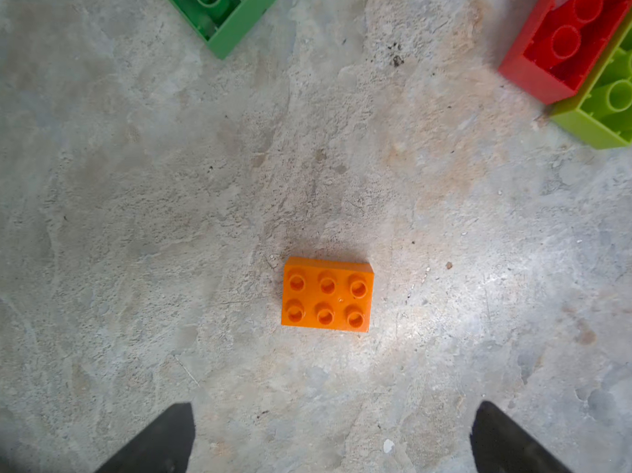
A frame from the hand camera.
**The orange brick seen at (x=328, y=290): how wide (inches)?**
1.8 in

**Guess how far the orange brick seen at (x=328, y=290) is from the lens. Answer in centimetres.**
16.1 cm

